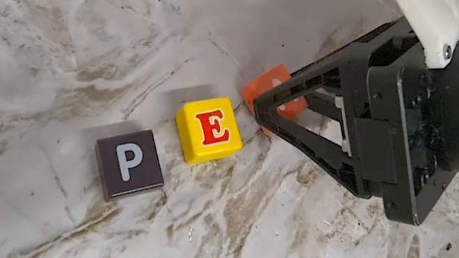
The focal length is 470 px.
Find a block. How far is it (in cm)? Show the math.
Location: (208, 129)
Edge pixels: (202, 101), (215, 159)
Apparent span = √((215 - 202)² + (159 - 101)²) = 59 px
Physical span ≈ 3.1 cm
Distance = focal length · physical span / apparent span = 470 · 3.1 / 59 = 24.7 cm
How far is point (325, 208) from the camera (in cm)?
28.4
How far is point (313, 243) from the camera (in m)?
0.275
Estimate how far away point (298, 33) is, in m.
0.316
